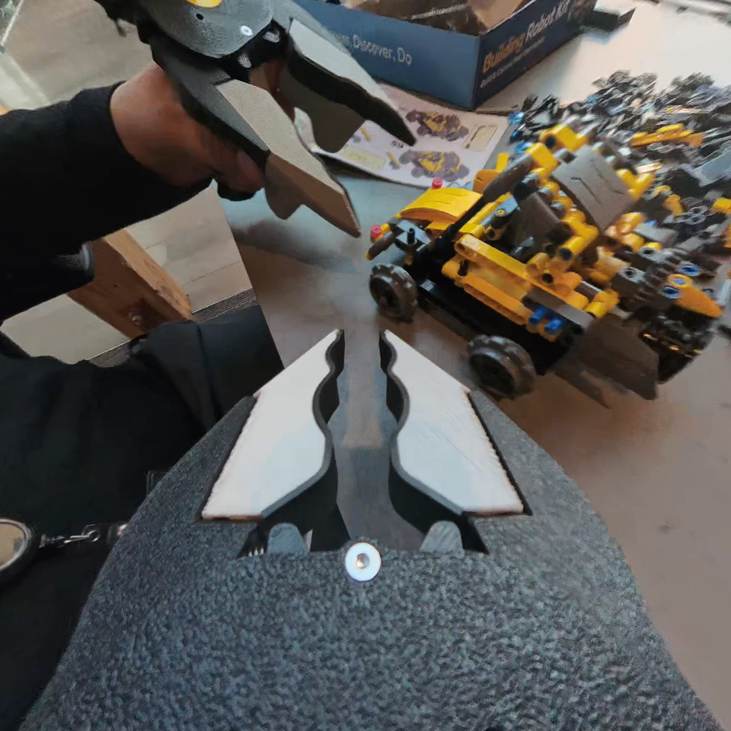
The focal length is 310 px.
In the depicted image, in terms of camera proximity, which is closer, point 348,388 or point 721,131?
point 348,388

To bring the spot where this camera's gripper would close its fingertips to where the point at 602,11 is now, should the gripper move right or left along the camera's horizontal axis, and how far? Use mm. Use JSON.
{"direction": "right", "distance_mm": 277}

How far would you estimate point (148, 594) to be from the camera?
5.1 cm

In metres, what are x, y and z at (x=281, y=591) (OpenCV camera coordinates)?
(-0.013, 0.035, 0.048)

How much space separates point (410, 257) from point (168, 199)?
205mm

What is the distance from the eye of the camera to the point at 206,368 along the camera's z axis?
0.977 feet

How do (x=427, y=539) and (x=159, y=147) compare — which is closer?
(x=427, y=539)

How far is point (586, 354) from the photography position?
0.16 m

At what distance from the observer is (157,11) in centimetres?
14.9

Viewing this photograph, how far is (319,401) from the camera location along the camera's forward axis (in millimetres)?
94

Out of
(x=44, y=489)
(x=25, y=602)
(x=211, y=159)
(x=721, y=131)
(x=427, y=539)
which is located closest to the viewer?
(x=427, y=539)

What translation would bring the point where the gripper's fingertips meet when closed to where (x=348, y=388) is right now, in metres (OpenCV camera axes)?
(-0.011, 0.029, 0.041)

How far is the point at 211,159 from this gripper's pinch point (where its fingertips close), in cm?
17.0

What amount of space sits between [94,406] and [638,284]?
0.32m

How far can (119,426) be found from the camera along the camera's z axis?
21.3 cm

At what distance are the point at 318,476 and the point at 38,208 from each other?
0.32 metres

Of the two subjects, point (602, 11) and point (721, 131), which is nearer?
point (721, 131)

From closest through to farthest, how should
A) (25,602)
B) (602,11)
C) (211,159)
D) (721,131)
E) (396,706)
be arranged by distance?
1. (396,706)
2. (25,602)
3. (211,159)
4. (721,131)
5. (602,11)

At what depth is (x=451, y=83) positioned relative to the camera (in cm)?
31.6

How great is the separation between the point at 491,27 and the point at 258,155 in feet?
0.89

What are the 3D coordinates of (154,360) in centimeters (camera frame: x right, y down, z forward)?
(-20.1, -0.5, 29.3)

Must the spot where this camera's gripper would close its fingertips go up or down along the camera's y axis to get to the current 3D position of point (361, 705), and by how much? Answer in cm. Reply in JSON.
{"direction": "down", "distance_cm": 5.6}

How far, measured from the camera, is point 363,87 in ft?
0.66

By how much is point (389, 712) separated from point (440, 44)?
1.467 feet

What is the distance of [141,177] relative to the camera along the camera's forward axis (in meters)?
0.23

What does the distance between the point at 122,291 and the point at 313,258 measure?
3.060 feet

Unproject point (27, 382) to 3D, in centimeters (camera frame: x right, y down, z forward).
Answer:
(-22.1, 1.1, 20.0)
